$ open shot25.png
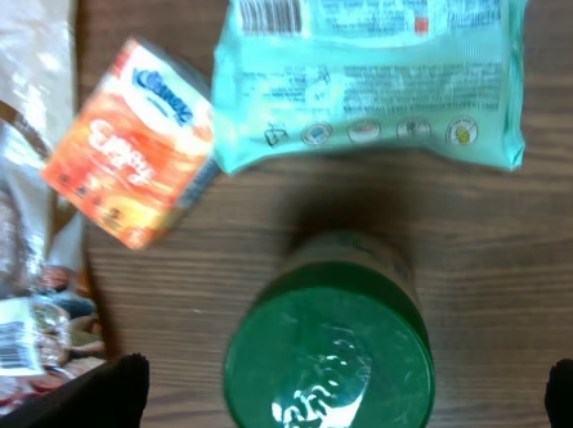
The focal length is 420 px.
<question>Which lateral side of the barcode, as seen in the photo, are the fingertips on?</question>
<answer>right</answer>
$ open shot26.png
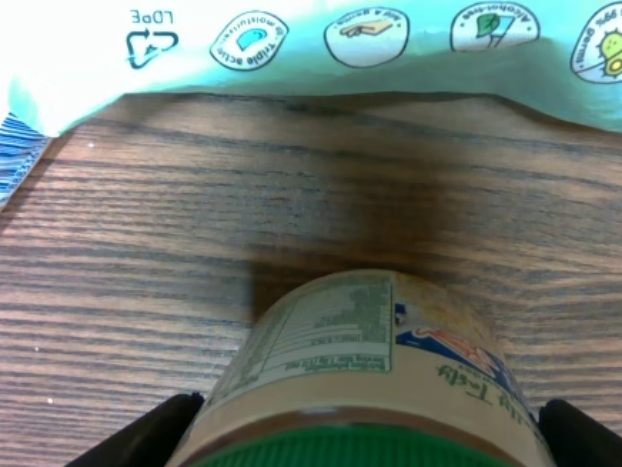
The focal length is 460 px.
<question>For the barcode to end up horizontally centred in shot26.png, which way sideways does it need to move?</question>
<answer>right</answer>
